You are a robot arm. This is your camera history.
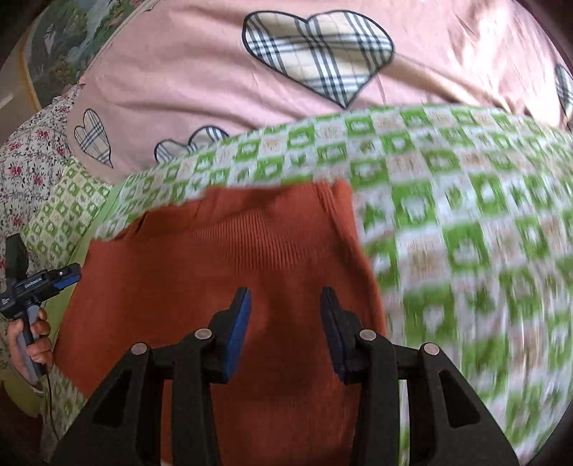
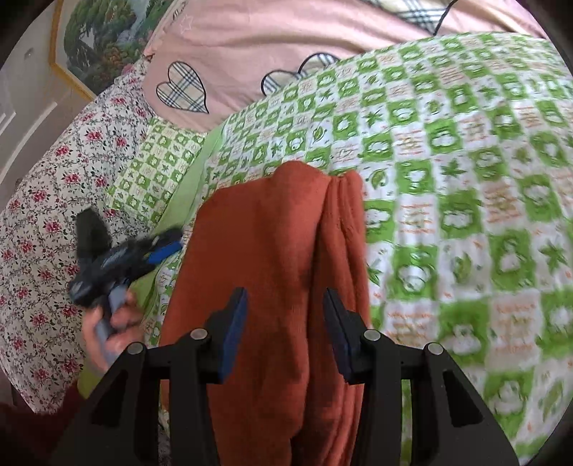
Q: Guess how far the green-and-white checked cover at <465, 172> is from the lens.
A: About 143 millimeters.
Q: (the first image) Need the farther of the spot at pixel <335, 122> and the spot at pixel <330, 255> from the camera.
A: The spot at pixel <335, 122>.
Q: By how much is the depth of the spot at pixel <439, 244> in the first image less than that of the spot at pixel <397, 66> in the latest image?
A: 85 millimeters.
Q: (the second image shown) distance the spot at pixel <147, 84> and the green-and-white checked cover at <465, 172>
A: About 836 millimeters.
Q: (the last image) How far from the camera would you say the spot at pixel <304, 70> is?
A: About 361 millimeters.
